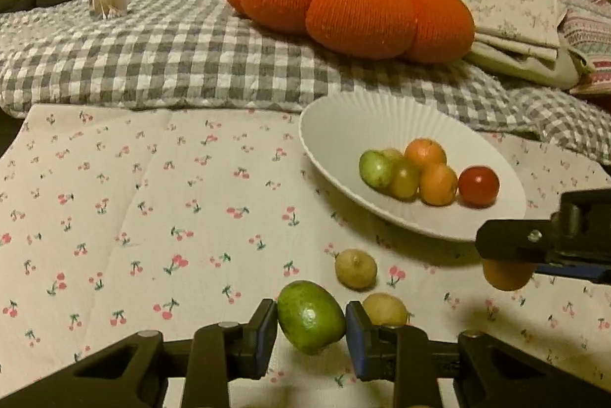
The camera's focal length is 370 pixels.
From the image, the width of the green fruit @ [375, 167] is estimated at 0.028m.
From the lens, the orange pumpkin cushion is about 0.348m away.
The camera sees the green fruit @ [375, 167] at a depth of 0.279m.
